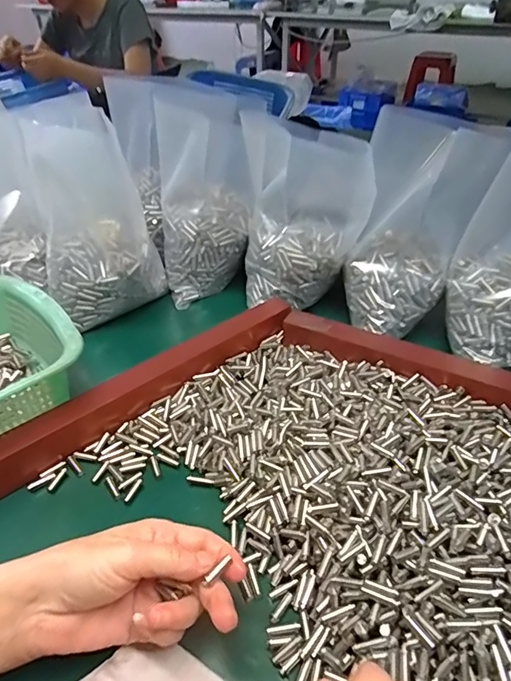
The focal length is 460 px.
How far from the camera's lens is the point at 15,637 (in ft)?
0.802

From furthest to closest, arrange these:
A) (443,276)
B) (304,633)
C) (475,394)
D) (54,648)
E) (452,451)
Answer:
(443,276) → (475,394) → (452,451) → (304,633) → (54,648)

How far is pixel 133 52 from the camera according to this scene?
4.196 ft

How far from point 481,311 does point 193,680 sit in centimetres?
37.8

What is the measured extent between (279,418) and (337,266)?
0.656 feet

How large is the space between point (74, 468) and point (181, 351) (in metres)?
0.139

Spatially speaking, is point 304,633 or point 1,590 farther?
point 304,633

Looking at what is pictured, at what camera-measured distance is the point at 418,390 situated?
1.399ft

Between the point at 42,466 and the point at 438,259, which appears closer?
the point at 42,466

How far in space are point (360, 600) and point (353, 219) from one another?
35.0 centimetres

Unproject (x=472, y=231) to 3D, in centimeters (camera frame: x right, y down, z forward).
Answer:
(20.9, -10.5, 44.7)

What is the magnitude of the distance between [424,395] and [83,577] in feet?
1.016

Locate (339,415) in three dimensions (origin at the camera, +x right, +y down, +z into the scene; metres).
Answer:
(0.069, 0.062, 0.384)

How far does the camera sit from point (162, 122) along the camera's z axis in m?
0.534

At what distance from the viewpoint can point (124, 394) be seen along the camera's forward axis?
40.6cm

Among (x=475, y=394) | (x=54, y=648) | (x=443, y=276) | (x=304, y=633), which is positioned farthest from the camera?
(x=443, y=276)

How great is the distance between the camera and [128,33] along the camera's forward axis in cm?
128.9

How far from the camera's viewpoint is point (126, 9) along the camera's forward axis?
4.146 ft

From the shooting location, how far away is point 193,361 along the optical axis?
45.2 centimetres

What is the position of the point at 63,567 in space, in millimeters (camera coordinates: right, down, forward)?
(-104, 123, 252)

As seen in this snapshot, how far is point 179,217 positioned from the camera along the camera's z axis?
1.827 ft

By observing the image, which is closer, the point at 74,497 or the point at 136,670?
the point at 136,670
